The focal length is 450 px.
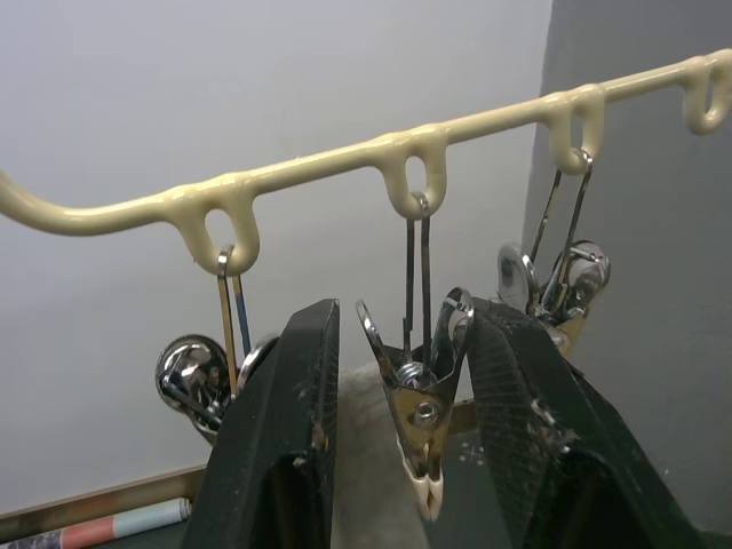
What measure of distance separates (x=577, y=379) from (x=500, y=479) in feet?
0.07

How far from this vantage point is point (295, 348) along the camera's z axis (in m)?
0.08

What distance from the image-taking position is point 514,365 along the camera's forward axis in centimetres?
7.2

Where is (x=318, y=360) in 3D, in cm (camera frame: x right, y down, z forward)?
(-0.6, 1.5, 7.4)

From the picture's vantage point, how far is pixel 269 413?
0.07 metres

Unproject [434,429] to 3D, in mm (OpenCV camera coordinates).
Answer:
(18, 38, 105)

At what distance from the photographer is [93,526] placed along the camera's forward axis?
3.042ft

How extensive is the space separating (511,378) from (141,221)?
8.1cm

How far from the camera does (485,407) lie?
8.4 centimetres

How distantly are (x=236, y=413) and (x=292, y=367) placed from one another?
0.036 feet

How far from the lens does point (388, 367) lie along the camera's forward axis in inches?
4.04

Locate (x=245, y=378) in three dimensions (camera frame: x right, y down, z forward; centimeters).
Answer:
(-1.9, 1.9, 7.7)

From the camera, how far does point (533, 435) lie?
65 millimetres

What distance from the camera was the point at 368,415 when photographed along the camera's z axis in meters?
0.11

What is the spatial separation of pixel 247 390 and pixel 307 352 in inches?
0.45

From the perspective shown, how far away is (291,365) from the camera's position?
0.240ft
